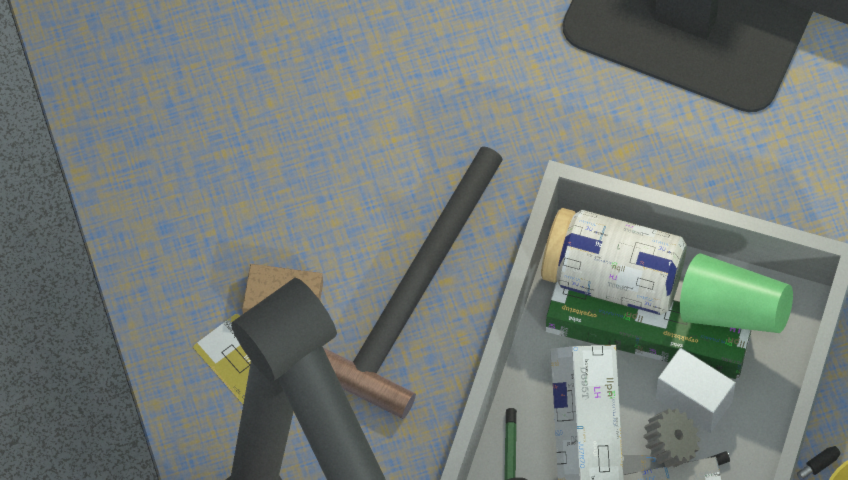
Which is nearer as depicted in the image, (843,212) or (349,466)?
(349,466)

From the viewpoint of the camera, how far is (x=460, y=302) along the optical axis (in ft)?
11.36

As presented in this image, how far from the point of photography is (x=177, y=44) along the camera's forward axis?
3582 mm

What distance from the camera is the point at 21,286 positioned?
174.00 inches

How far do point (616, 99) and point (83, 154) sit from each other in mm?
517

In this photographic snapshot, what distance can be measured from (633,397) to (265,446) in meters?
0.57

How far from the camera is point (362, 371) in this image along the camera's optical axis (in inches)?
134.11

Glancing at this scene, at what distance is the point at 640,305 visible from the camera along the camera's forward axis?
3.37 m

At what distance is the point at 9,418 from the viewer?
4.35 meters

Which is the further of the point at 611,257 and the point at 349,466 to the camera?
the point at 611,257

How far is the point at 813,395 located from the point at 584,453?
22.4 cm

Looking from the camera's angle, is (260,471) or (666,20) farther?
(666,20)

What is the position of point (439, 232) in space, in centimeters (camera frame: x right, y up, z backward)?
(1.5, 0.7, -346.5)

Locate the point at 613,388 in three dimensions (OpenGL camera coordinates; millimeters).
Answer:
(170, -134, -3298)

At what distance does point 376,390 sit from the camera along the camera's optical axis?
3398mm

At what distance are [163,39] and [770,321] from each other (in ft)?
2.22

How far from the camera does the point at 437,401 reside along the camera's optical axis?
3420mm
